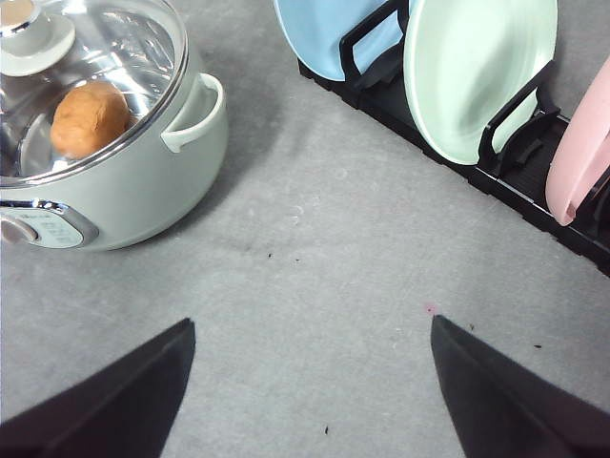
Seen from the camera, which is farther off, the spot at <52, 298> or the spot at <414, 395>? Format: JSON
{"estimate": "spot at <52, 298>"}
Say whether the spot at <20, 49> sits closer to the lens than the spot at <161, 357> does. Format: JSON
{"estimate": false}
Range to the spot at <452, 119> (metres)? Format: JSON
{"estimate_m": 0.411}
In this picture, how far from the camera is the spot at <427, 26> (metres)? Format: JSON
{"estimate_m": 0.352}
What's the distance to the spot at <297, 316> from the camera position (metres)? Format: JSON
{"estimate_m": 0.393}
